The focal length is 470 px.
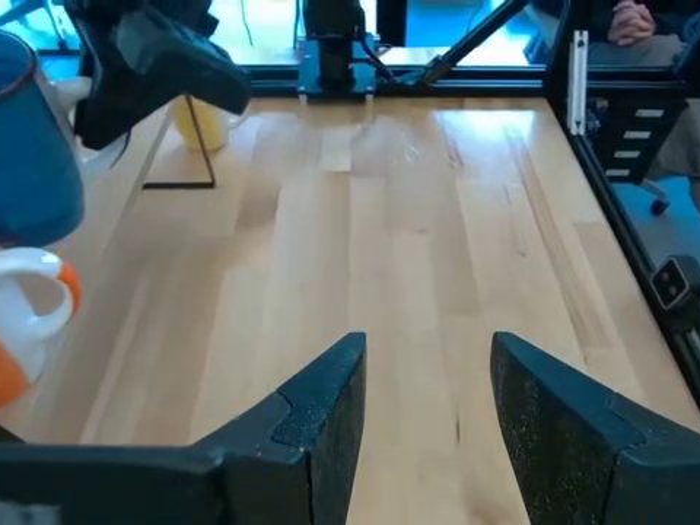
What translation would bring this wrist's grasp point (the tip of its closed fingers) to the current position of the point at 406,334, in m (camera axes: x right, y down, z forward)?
(0.040, 0.054, 0.373)

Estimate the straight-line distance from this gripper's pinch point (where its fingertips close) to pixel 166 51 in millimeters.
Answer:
181

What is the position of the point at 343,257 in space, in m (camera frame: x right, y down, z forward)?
(-0.007, -0.006, 0.552)

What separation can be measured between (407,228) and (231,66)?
374 mm

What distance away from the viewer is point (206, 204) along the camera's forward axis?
61.8cm

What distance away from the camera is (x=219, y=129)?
0.664 metres

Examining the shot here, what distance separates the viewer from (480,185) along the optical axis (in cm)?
62.7

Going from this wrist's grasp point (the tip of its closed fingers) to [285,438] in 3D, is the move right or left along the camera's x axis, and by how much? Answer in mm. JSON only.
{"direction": "left", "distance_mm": 26}

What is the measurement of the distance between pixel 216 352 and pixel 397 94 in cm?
51.3

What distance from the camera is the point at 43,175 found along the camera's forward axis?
270mm

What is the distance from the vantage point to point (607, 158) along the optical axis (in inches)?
32.84

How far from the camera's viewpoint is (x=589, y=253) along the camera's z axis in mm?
546

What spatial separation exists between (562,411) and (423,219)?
1.740 ft

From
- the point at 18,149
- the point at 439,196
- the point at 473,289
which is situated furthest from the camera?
the point at 439,196

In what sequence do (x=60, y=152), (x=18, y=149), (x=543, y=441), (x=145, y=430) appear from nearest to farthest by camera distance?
(x=543, y=441) → (x=18, y=149) → (x=60, y=152) → (x=145, y=430)

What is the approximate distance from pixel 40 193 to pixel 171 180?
1.270 ft

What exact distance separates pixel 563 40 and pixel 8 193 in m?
0.732

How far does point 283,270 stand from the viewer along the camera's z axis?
1.784 ft

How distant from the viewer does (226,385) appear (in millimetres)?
453

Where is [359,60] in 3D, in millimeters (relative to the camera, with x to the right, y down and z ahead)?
(16, -323, 756)

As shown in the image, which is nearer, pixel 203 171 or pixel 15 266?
pixel 15 266

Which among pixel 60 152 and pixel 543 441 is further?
pixel 60 152

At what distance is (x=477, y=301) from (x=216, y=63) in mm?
369

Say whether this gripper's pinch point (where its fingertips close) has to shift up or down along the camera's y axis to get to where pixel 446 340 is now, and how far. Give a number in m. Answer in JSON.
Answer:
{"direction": "down", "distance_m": 0.059}

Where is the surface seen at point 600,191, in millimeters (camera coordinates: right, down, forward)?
(338, -96, 613)

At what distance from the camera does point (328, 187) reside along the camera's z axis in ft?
2.083
